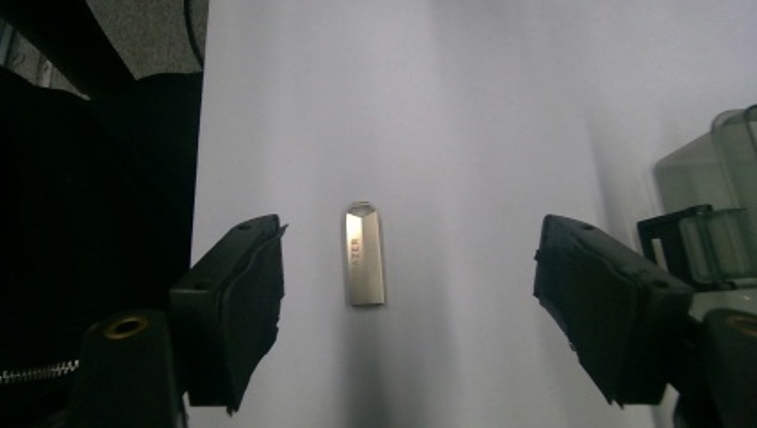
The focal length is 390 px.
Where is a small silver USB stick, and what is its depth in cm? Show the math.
Position in the image: (365, 257)
Edges: (362, 202), (365, 305)
Size in the image = √((365 - 362)² + (305 - 202)²) = 103 px
Physical size ≈ 3.9 cm
Depth = focal length · physical size / size in the image = 390 · 3.9 / 103 = 14.8 cm
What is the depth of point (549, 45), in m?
0.166
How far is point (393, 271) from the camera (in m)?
0.144
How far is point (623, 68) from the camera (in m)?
0.163
